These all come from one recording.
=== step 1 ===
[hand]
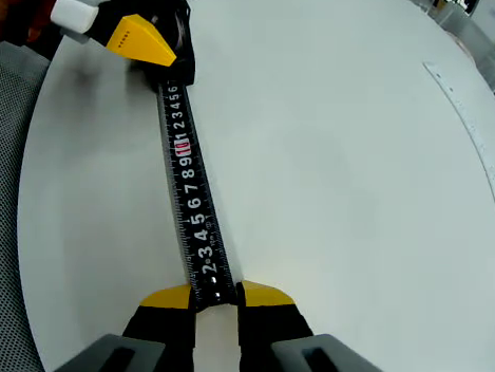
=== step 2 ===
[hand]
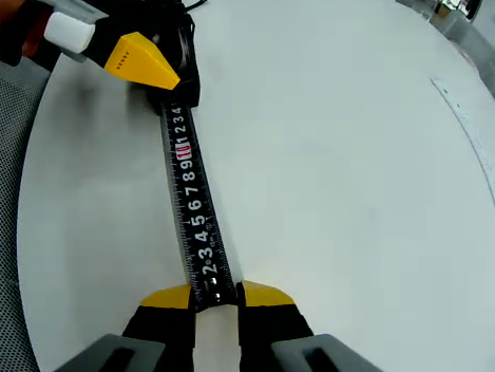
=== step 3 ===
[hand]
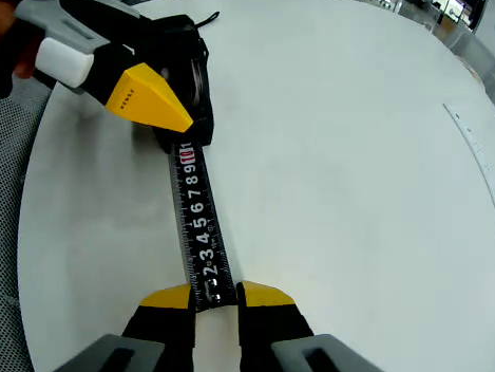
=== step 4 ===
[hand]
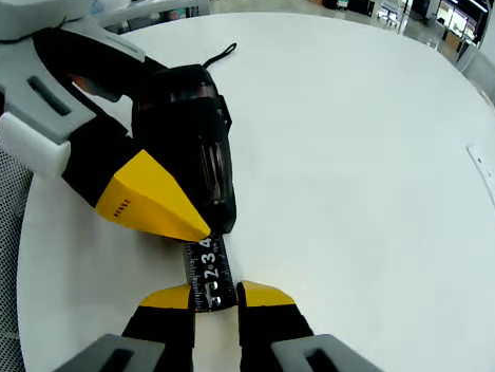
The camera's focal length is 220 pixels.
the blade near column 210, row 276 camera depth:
114 mm
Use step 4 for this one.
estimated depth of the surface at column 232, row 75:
236 mm
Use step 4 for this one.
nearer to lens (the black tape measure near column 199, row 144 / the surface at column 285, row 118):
The black tape measure near column 199, row 144
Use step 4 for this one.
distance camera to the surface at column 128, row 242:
135 mm
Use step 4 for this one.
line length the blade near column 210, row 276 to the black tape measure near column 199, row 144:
71 mm
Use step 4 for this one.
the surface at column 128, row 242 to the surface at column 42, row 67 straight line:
122 mm
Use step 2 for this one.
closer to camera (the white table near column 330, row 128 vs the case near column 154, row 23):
The case
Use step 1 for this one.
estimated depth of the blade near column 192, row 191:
130 mm
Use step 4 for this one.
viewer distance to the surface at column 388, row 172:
179 mm
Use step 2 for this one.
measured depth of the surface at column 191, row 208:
127 mm
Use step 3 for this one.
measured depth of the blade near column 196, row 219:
127 mm
